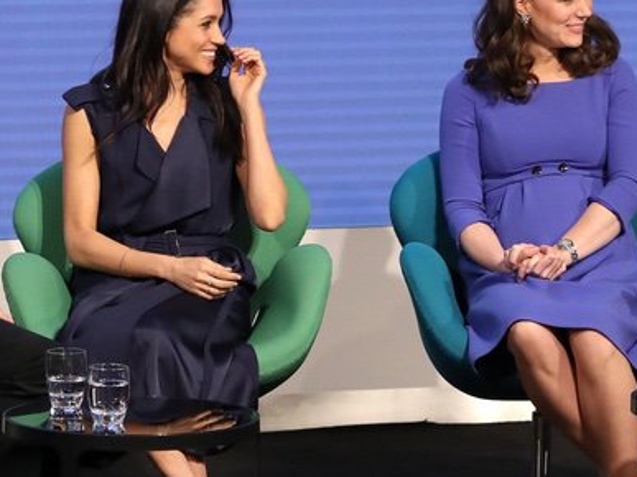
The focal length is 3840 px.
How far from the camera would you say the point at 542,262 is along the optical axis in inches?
334

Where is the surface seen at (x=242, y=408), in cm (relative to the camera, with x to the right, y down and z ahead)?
(-14, 32, 725)

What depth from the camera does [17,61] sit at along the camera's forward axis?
11115 mm

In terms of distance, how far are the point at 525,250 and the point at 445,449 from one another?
2.97 metres

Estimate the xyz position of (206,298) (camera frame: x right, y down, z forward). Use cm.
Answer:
(-25, 13, 853)

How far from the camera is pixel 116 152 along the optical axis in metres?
8.65

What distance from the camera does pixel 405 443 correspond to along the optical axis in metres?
11.6

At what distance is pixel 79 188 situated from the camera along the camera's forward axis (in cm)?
860

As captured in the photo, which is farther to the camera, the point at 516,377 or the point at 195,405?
the point at 516,377

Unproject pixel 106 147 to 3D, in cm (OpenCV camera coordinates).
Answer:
(-48, -21, 865)

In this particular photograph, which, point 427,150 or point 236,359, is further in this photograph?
point 427,150

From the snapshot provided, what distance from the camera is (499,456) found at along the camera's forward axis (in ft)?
36.6

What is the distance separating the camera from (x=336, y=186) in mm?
11846

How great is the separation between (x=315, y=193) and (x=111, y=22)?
962 millimetres

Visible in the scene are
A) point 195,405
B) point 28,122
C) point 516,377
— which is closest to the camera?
point 195,405

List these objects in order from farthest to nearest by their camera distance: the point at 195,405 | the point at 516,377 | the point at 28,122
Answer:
the point at 28,122, the point at 516,377, the point at 195,405

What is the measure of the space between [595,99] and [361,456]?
2411 mm

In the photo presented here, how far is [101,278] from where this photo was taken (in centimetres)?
863

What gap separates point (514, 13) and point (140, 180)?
101 cm

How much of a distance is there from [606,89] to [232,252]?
966 millimetres

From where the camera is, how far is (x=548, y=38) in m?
8.96

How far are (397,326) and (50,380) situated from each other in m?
4.97

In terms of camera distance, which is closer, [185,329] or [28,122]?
[185,329]
